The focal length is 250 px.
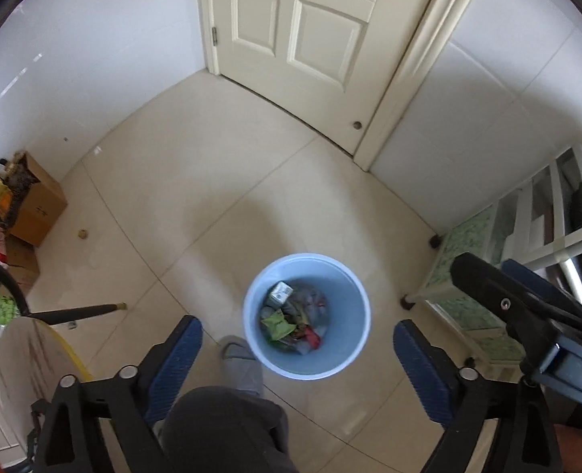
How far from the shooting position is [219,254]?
2.288ft

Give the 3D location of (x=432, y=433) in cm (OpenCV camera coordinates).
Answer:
(51.6, 71.9, 58.4)

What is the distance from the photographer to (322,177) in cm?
79.6

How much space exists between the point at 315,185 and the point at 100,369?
0.952 meters

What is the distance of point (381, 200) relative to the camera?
79.8 cm

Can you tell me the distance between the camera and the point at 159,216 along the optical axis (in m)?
0.714

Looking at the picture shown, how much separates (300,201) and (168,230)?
42.2 centimetres

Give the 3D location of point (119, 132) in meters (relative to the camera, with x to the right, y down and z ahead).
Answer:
(-0.706, -0.428, 0.782)

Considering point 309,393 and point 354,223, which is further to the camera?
point 354,223

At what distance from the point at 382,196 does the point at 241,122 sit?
567 mm

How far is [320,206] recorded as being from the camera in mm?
765

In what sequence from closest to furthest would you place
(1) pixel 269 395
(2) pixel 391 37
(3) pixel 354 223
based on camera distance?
(2) pixel 391 37 → (1) pixel 269 395 → (3) pixel 354 223

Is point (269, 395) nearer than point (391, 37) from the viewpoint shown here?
No

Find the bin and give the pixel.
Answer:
(256,291)

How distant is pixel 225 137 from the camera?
81.2 cm

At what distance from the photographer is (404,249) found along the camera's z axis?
2.488 feet

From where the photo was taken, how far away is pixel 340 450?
0.548 meters

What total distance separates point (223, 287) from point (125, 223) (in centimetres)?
40.7
